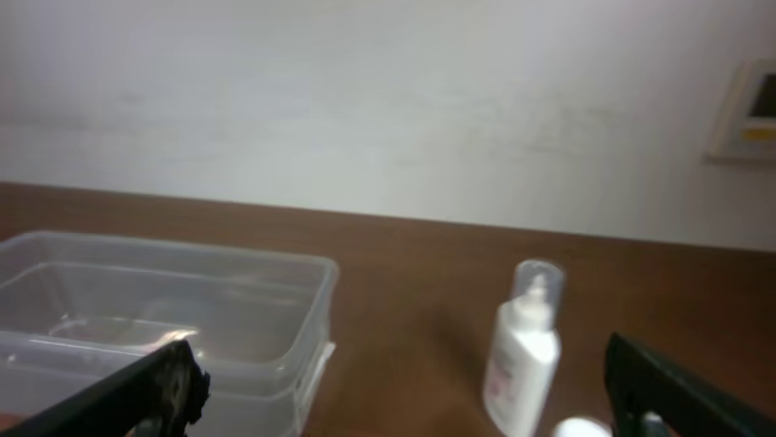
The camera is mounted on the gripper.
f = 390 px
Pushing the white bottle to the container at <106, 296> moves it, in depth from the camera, farther
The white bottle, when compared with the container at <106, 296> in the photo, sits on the right.
